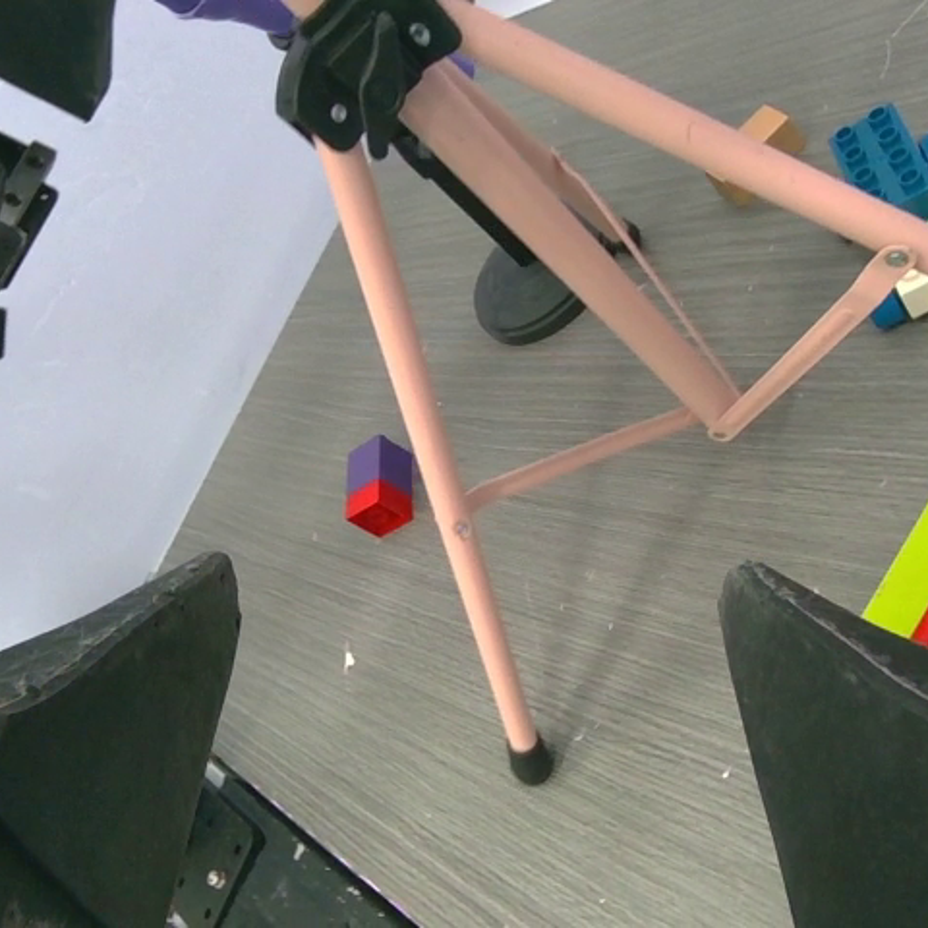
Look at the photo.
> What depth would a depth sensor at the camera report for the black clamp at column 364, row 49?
Around 22.0 centimeters.
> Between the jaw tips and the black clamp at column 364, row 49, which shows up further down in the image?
The jaw tips.
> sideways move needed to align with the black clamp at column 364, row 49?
3.1 centimeters to the left.
